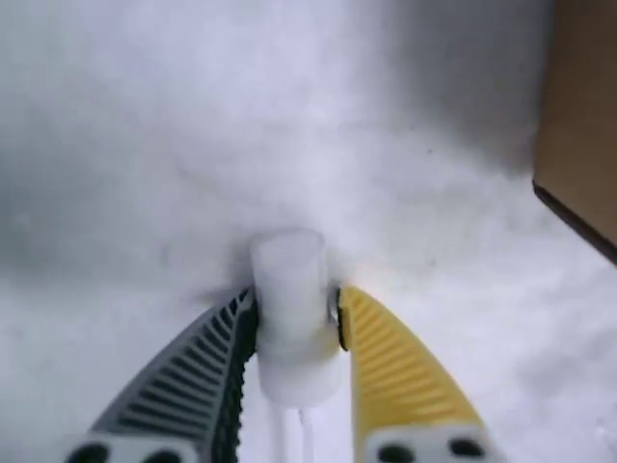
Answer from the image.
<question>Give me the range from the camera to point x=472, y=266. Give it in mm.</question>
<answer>125</answer>
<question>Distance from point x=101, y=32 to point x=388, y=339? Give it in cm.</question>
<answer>9.4</answer>
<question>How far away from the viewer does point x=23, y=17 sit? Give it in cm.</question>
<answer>9.3</answer>
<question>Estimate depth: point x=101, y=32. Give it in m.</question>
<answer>0.095</answer>
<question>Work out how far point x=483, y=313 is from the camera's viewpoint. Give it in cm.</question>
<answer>13.3</answer>
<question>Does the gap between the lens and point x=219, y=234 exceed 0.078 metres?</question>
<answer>Yes.</answer>
